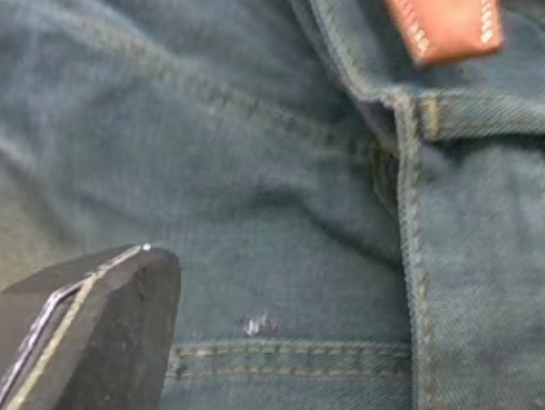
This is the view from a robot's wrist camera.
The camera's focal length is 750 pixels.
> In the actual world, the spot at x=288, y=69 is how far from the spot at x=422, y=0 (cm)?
The distance is about 5.6 cm.
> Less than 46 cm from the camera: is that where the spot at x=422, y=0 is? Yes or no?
yes
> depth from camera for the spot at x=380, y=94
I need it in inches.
Depth: 8.3 in.
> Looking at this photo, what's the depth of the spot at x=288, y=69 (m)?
Roughly 0.252 m.
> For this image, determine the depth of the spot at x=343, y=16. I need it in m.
0.235 m or so.
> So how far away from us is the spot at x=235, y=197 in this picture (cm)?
That's 21.8 cm.
